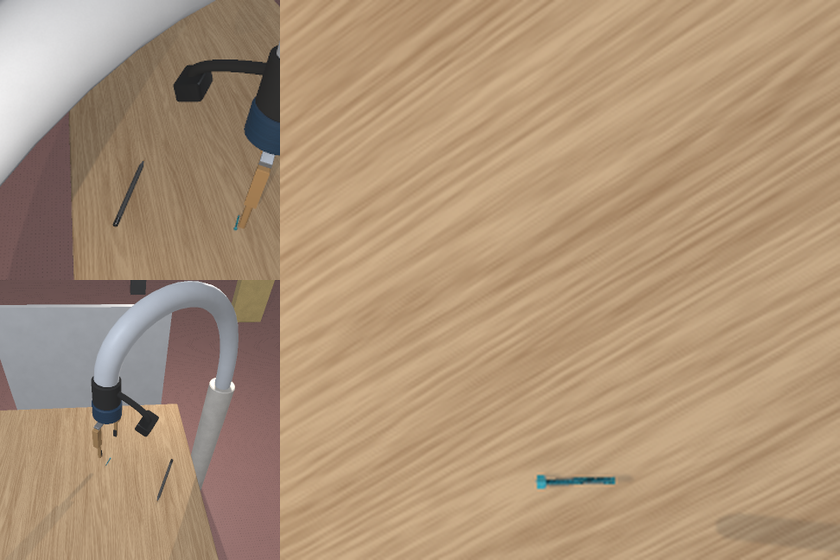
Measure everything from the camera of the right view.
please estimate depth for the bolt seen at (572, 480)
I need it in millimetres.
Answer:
about 205 mm
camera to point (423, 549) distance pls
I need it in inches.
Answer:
about 8.4 in
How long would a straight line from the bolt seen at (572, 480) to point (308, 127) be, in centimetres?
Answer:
about 13.6 cm
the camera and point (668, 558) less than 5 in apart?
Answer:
no
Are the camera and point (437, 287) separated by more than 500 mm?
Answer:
no
